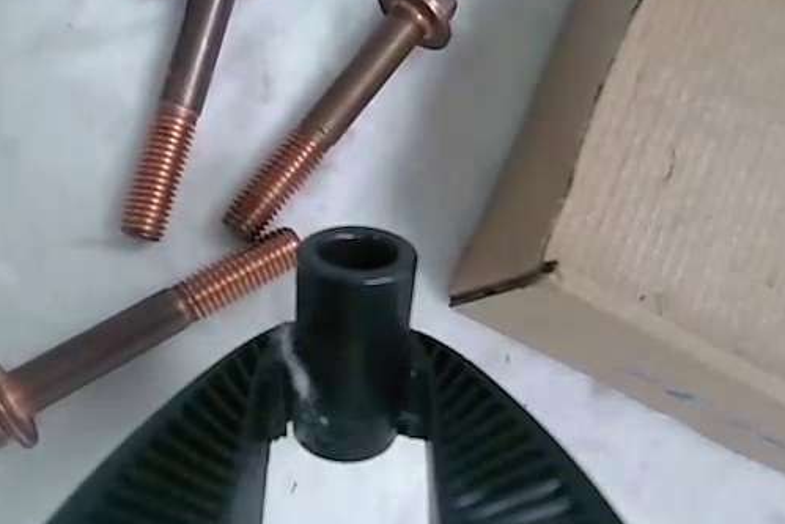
Q1. What's the overall length of the black sleeve located at (354, 331)?
A1. About 4.3cm, I think.

Q2. open gripper how much for the black sleeve located at (354, 331)?
A2. About 2.2cm, judging by the image.

Q3. What distance is the black sleeve located at (354, 331) from the camera at?
A3. About 11.7cm.

Q4. I'd like the distance from the camera to the cardboard box located at (719, 118).
A4. I'd say 21.7cm.

